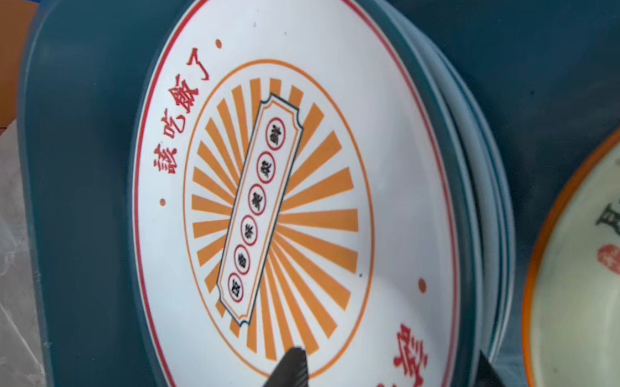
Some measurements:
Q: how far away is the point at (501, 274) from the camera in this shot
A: 10.1 cm.
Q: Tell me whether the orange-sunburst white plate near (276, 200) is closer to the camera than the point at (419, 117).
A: No.
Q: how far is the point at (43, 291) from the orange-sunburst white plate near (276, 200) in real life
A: 11.2 cm.
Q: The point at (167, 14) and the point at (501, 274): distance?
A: 16.4 cm.
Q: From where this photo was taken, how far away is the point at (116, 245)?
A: 21.2 cm.
